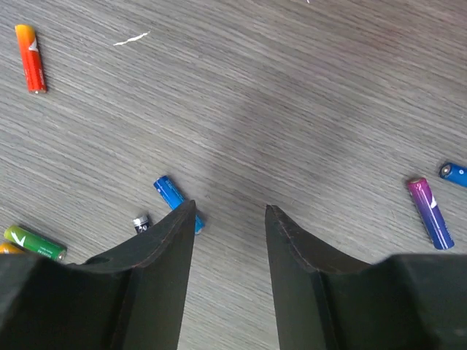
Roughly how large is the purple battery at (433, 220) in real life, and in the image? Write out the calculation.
True size ≈ 4.4 cm
Edge pixels: (415, 179), (446, 249)
Apparent size = √((446 − 415)² + (249 − 179)²) = 77 px
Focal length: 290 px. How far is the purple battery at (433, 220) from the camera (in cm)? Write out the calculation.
Depth = focal length × true size / apparent size = 290 × 4.4 / 77 = 16.6 cm
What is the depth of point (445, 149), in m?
0.17
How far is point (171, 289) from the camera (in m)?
0.10
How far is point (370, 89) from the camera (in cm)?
16.7
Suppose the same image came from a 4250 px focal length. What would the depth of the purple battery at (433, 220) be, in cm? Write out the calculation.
Depth = focal length × true size / apparent size = 4250 × 4.4 / 77 = 242.9 cm
